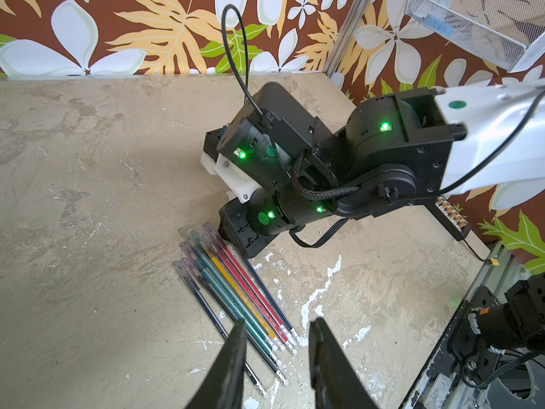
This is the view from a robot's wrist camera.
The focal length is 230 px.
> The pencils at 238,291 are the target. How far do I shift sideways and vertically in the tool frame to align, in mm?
Left by 58 millimeters, down by 160 millimeters.
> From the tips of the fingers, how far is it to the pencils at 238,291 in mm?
Roughly 241 millimeters.
